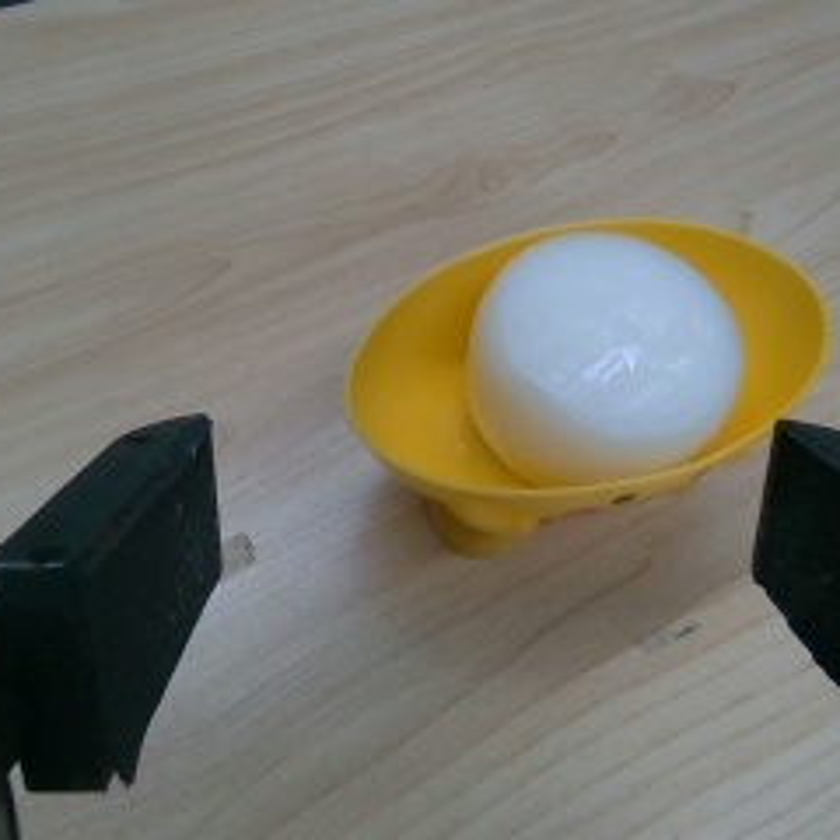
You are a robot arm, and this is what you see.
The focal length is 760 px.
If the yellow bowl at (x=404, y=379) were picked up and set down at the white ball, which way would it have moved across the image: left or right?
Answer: Right.
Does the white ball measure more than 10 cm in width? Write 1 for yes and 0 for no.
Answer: 0
